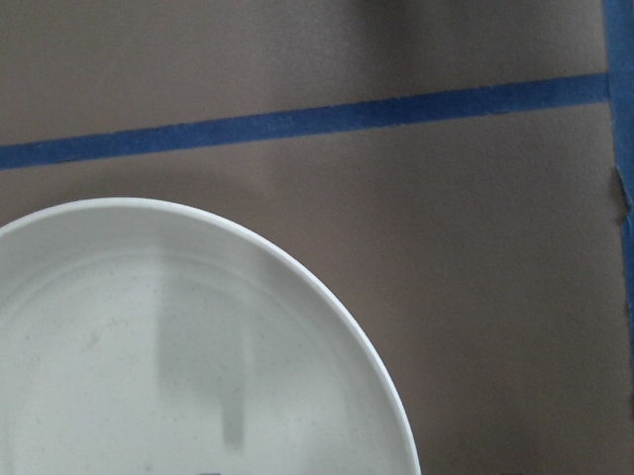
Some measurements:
- Estimate the camera's range to the spot at (431, 345). Give it in centimeters.
- Around 16.7cm
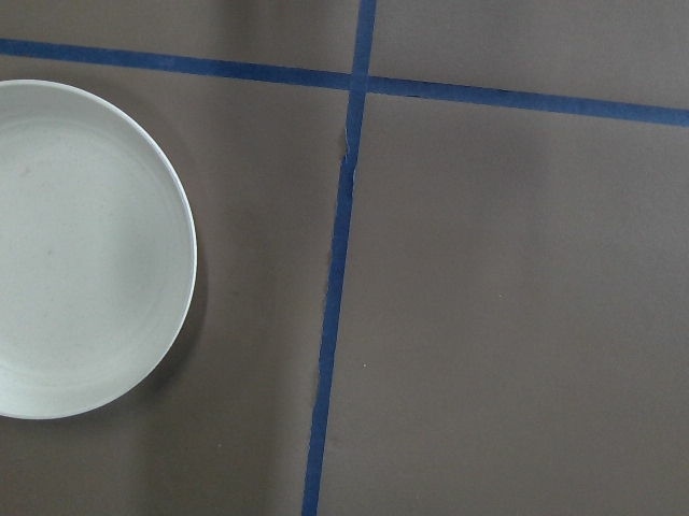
- Estimate the camera's range to the spot at (554, 446). Give it in centimeters.
- Around 32.2cm
